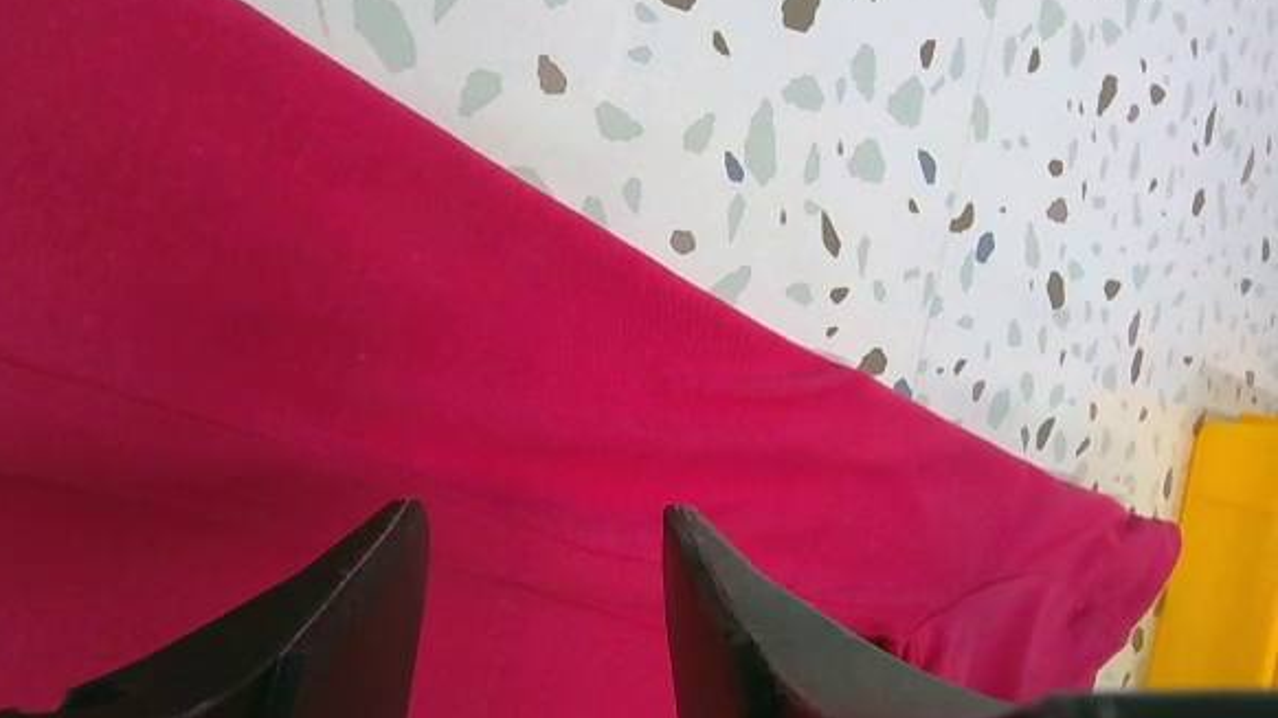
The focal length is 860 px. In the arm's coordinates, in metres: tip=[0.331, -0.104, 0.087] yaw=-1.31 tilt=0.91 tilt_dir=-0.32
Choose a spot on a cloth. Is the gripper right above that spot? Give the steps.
Cloth: at (207, 306)
Going straight down, the gripper lands at: (375, 446)
Gap right in the picture ≈ -0.037 m
Gap up in the picture ≈ 0.035 m
Picture right, in the arm's axes = (cos(yaw), sin(yaw)) = (cos(-1.31), sin(-1.31)) = (0.258, -0.966)
Picture up, in the arm's axes = (-sin(yaw), cos(yaw)) = (0.966, 0.258)
Move = gap right * picture right + gap up * picture up = -0.037 * (0.258, -0.966) + 0.035 * (0.966, 0.258) = (0.024, 0.045) m
Goal = tip + move = (0.331, -0.104) + (0.024, 0.045) = (0.355, -0.059) m
Length of the move = sqrt(0.024^2 + 0.045^2) = 0.051 m
Lined up (within 0.02 m)? 0.051 >= 0.02, so no
